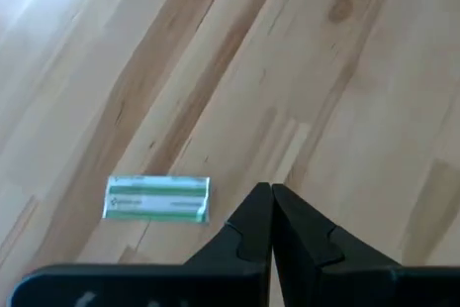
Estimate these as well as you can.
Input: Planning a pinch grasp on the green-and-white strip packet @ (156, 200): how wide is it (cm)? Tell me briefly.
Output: Looks like 3.6 cm.
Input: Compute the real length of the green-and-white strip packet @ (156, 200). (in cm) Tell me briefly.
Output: Roughly 9.0 cm at its longest.
